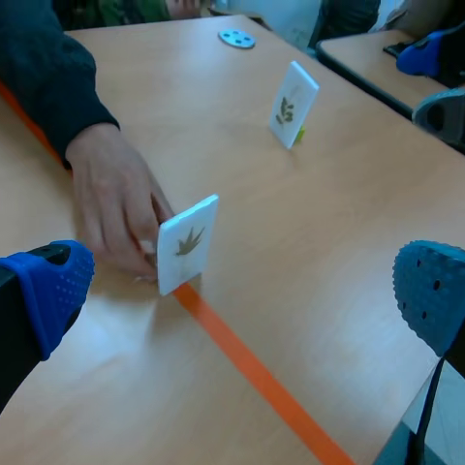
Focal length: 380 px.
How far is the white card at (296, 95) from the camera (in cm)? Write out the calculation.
True size ≈ 9.4 cm
Endpoints: (278, 138), (306, 72)
Size in pixels = √((306 - 278)² + (138 - 72)²) = 72 px
Distance = focal length × true size / size in pixels = 380 × 9.4 / 72 = 49.6 cm
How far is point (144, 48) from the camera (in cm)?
62.1
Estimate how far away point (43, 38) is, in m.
0.40
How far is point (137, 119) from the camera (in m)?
0.48
